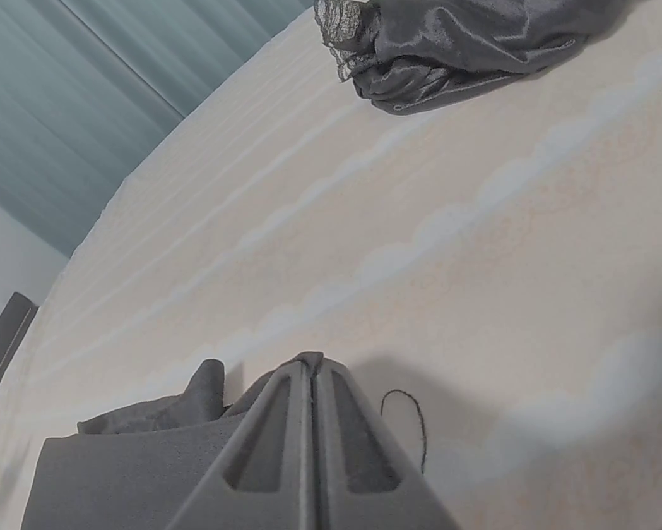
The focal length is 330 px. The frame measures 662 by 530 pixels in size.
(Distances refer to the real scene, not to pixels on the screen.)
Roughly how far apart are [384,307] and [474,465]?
2.43 inches

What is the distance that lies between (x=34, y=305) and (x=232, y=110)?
2.314m

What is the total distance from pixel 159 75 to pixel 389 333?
5.413 ft

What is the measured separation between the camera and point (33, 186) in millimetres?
1576

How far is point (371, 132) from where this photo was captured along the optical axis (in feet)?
0.637

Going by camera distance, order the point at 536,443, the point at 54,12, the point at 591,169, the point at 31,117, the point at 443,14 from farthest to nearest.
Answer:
the point at 31,117, the point at 54,12, the point at 443,14, the point at 591,169, the point at 536,443

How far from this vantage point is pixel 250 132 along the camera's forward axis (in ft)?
1.222

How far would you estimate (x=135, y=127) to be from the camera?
4.626ft

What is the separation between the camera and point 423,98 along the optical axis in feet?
0.549

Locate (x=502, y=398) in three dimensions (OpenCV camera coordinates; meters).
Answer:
(0.047, 0.038, 0.084)

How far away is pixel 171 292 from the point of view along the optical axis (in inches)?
9.89

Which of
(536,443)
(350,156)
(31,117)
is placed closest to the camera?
(536,443)

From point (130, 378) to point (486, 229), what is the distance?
249 millimetres

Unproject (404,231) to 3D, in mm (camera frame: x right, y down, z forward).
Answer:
(31, -14, 137)

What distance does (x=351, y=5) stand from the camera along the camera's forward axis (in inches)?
6.65

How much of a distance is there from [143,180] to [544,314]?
0.956m

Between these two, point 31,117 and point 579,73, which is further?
point 31,117

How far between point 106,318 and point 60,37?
164.0cm

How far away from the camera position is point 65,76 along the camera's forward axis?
113.7 cm

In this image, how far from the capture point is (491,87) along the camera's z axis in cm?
14.3

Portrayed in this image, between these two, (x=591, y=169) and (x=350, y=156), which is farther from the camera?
(x=350, y=156)

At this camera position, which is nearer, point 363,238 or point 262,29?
point 363,238

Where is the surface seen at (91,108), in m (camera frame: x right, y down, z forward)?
(-1.242, -0.757, 1.294)
